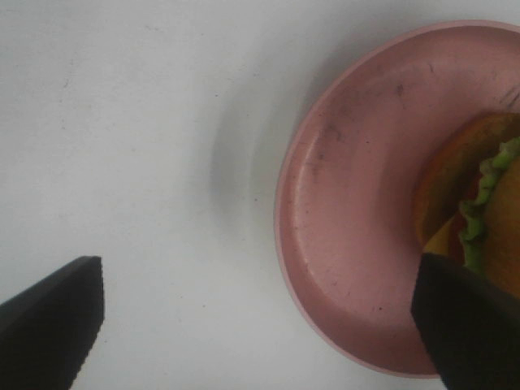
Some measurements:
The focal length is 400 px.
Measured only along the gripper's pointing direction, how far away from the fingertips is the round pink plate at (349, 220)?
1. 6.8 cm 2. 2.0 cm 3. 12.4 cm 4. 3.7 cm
3.
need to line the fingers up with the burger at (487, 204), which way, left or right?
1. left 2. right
2.
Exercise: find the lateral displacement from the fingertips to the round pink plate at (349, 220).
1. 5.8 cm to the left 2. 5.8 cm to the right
2.
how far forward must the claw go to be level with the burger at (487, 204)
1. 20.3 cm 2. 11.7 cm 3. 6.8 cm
3.
